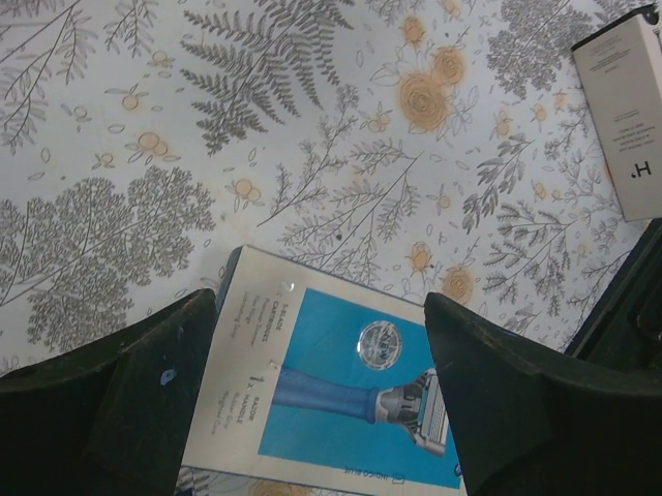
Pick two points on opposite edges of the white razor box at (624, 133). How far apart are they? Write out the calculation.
Actual span ~ 17.0 cm
Edge pixels: (614, 22), (633, 219)
Span in the image = sqrt((633 - 614)**2 + (219 - 22)**2) = 198 px
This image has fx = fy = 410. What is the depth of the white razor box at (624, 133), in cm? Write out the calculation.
Distance = focal length * actual span / span in the image = 410 * 17.0 / 198 = 35.2 cm
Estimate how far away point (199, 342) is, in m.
0.13
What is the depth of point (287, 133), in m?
0.26
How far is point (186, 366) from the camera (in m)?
0.12
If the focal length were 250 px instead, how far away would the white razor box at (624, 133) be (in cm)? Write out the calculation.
Distance = focal length * actual span / span in the image = 250 * 17.0 / 198 = 21.5 cm
